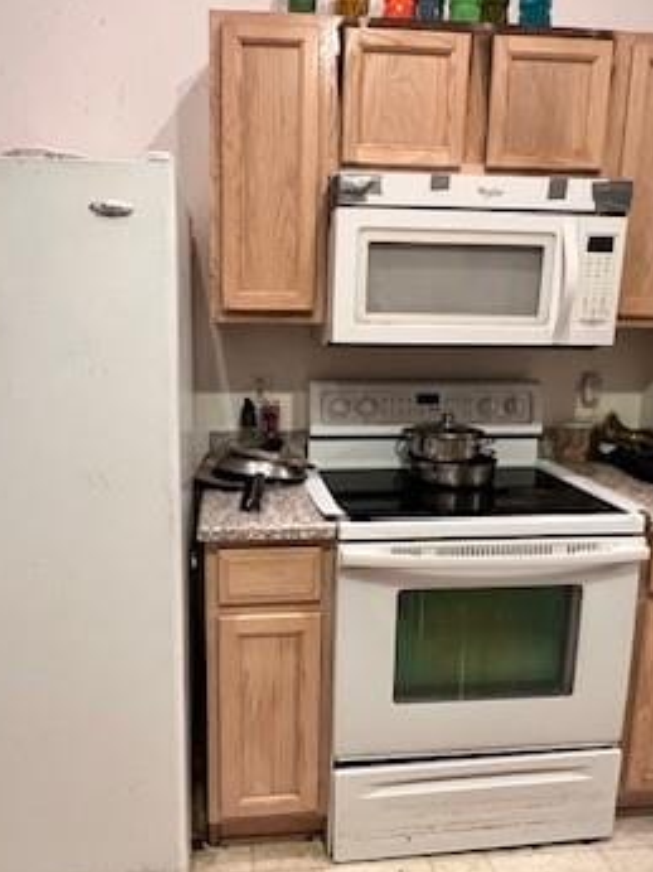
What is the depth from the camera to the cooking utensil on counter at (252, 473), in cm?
199.8
